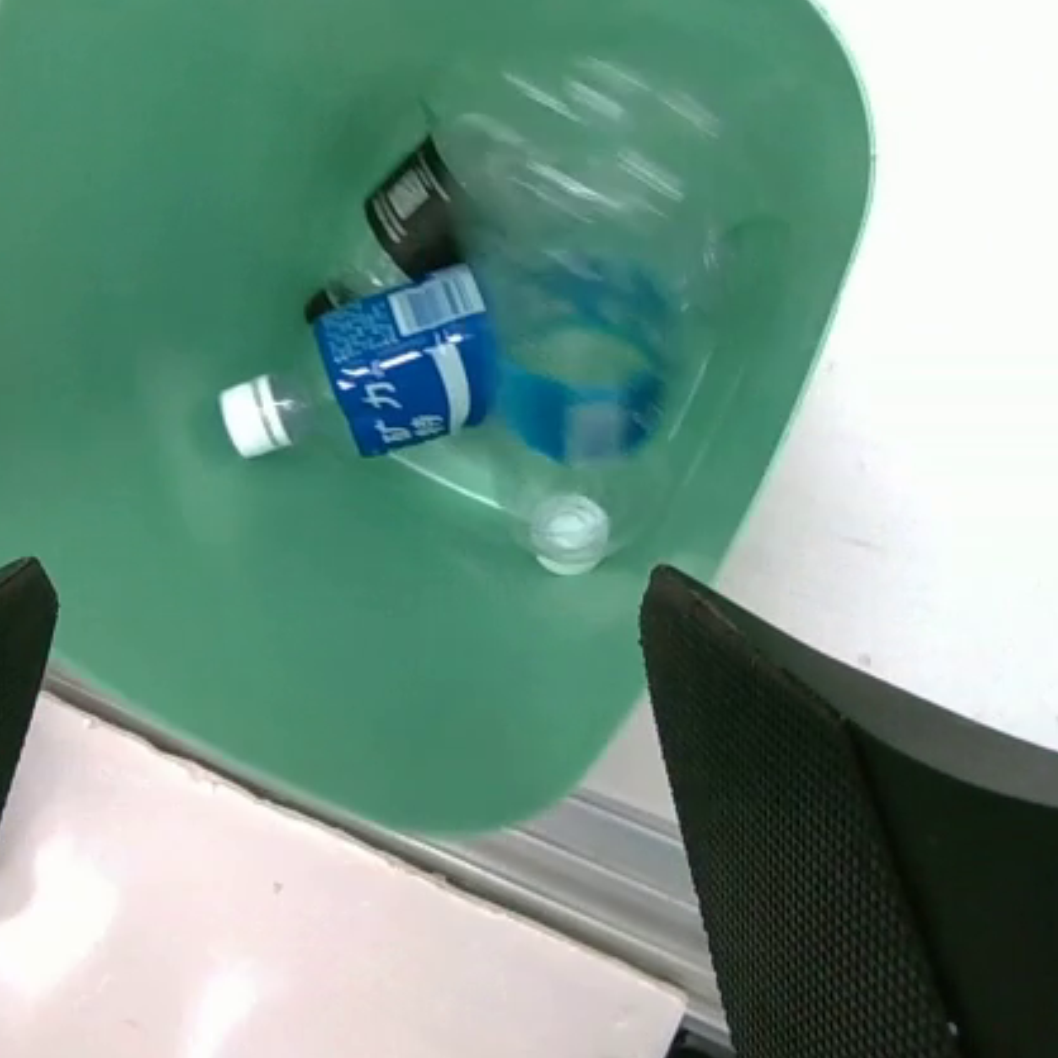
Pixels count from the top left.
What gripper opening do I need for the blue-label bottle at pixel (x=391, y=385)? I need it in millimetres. About 62 millimetres across.
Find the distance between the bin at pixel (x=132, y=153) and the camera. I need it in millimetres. 306 millimetres, roughly.
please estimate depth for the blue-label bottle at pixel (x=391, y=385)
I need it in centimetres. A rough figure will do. Around 38 centimetres.
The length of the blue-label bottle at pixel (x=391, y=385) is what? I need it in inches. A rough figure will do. Maybe 4 inches.
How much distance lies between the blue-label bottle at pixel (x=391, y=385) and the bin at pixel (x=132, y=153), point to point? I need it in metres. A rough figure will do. Roughly 0.13 metres.
